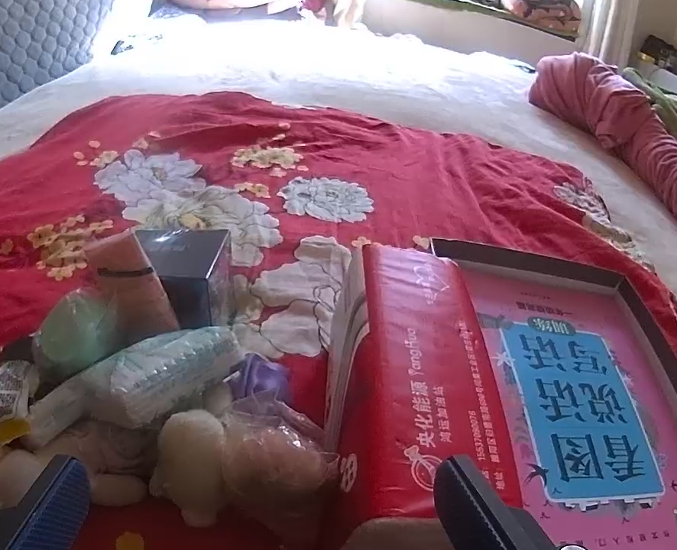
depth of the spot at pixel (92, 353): 224 mm
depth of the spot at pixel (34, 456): 190 mm
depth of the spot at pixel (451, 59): 1507 mm
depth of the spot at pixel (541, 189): 647 mm
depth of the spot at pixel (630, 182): 820 mm
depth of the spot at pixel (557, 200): 595 mm
